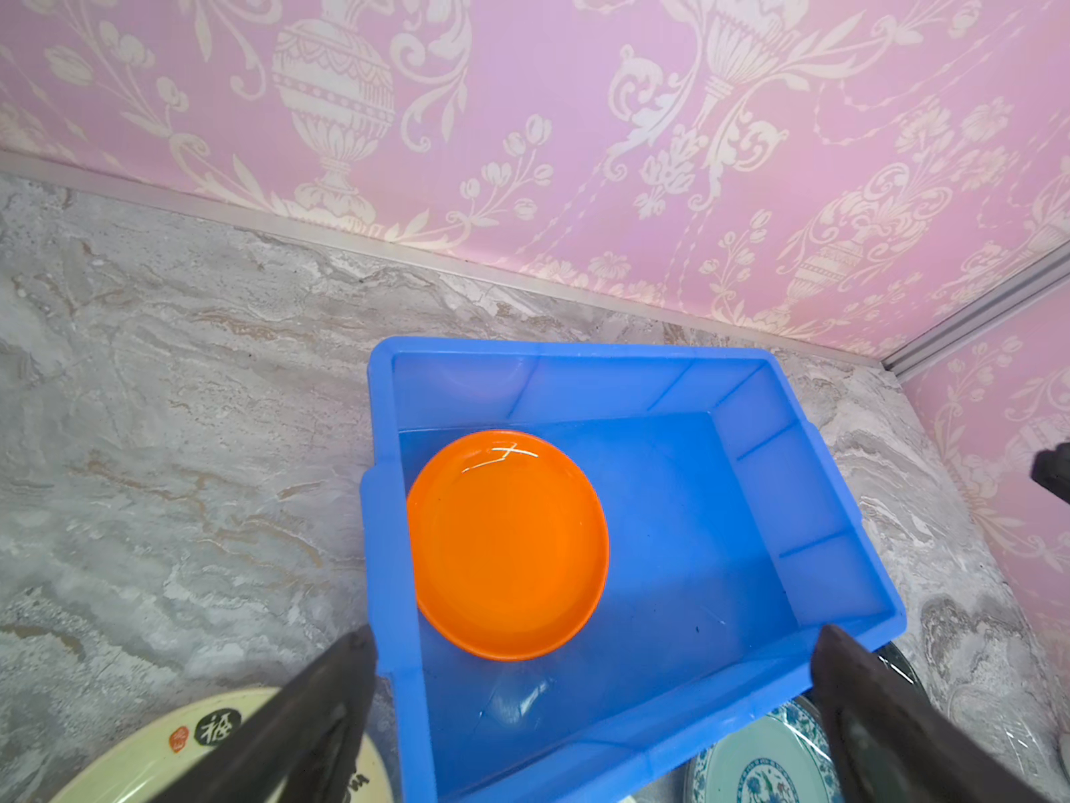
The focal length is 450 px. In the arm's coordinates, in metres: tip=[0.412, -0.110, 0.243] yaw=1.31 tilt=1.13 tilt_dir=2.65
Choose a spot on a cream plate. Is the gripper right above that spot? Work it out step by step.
Cream plate: at (154, 757)
Spot straight below the gripper: (414, 707)
Offset right in the image: about -0.112 m
Offset up in the image: about -0.019 m
Image right, in the arm's axes = (cos(yaw), sin(yaw)) = (cos(1.31), sin(1.31)) = (0.258, 0.966)
Image up, in the arm's axes = (-sin(yaw), cos(yaw)) = (-0.966, 0.258)
Move = offset right * image right + offset up * image up = -0.112 * (0.258, 0.966) + (-0.019) * (-0.966, 0.258) = (-0.011, -0.113) m
Goal = tip + move = (0.412, -0.110) + (-0.011, -0.113) = (0.401, -0.223) m
Distance to move = sqrt((-0.011)^2 + (-0.113)^2) = 0.114 m
Lined up (within 0.02 m)? 0.114 >= 0.02, so no
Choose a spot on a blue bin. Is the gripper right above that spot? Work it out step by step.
Blue bin: at (743, 556)
Spot straight below the gripper: (414, 707)
Offset right in the image: about 0.271 m
Offset up in the image: about 0.113 m
Image right, in the arm's axes = (cos(yaw), sin(yaw)) = (cos(1.31), sin(1.31)) = (0.258, 0.966)
Image up, in the arm's axes = (-sin(yaw), cos(yaw)) = (-0.966, 0.258)
Move = offset right * image right + offset up * image up = 0.271 * (0.258, 0.966) + 0.113 * (-0.966, 0.258) = (-0.039, 0.291) m
Goal = tip + move = (0.412, -0.110) + (-0.039, 0.291) = (0.373, 0.181) m
Distance to move = sqrt((-0.039)^2 + 0.291^2) = 0.294 m
Lined up (within 0.02 m)? 0.294 >= 0.02, so no
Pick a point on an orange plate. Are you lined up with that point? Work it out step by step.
Orange plate: at (507, 520)
Spot straight below the gripper: (414, 707)
Offset right in the image: about 0.041 m
Offset up in the image: about 0.108 m
Image right, in the arm's axes = (cos(yaw), sin(yaw)) = (cos(1.31), sin(1.31)) = (0.258, 0.966)
Image up, in the arm's axes = (-sin(yaw), cos(yaw)) = (-0.966, 0.258)
Move = offset right * image right + offset up * image up = 0.041 * (0.258, 0.966) + 0.108 * (-0.966, 0.258) = (-0.094, 0.067) m
Goal = tip + move = (0.412, -0.110) + (-0.094, 0.067) = (0.318, -0.043) m
Distance to move = sqrt((-0.094)^2 + 0.067^2) = 0.115 m
Lined up (within 0.02 m)? 0.115 >= 0.02, so no
